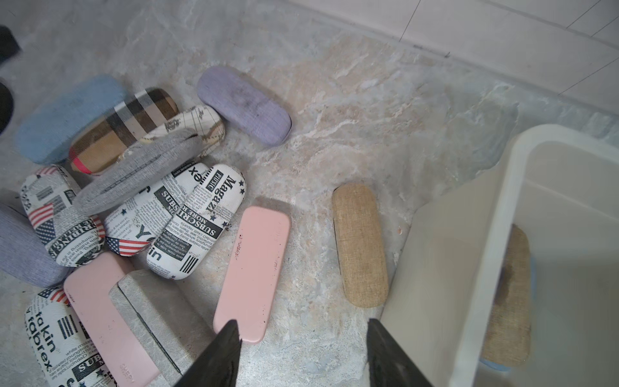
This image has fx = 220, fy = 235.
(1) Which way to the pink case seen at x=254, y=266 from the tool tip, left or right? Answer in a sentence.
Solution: Horizontally, the pink case seen at x=254, y=266 is offset from the gripper to the left.
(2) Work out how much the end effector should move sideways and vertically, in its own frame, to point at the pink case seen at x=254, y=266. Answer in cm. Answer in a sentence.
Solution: The in-plane displacement from the gripper axis to the pink case seen at x=254, y=266 amounts to 6.4 centimetres to the left and 11.6 centimetres down.
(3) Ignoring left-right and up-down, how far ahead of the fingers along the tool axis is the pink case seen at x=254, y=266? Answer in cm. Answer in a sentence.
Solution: The approach depth from the fingertips to the pink case seen at x=254, y=266 is about 16.9 centimetres.
